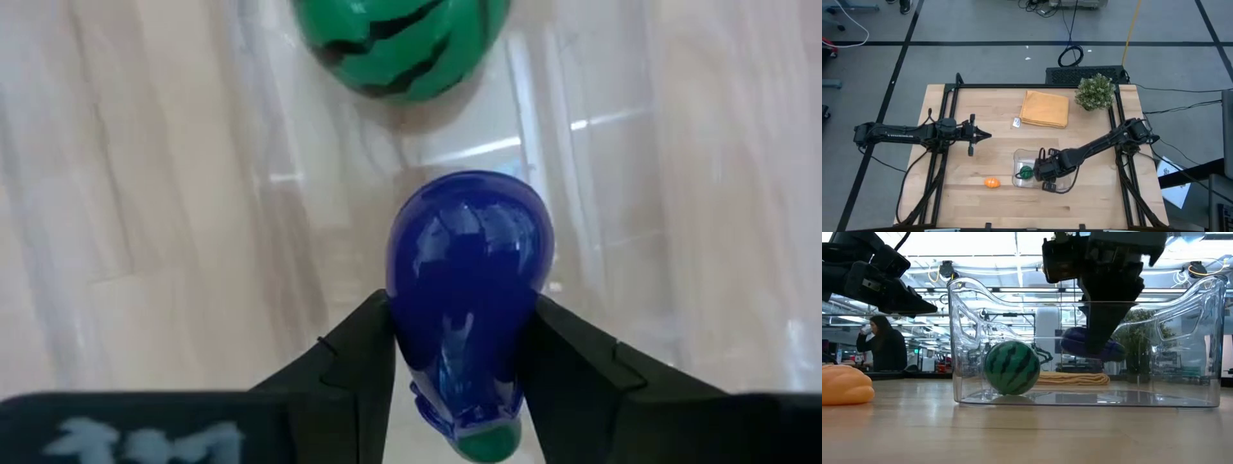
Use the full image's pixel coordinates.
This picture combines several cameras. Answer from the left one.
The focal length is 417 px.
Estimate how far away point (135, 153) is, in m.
0.159
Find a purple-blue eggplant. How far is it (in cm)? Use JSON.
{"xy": [469, 259], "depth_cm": 8.2}
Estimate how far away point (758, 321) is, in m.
0.154
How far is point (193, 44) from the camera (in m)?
0.154
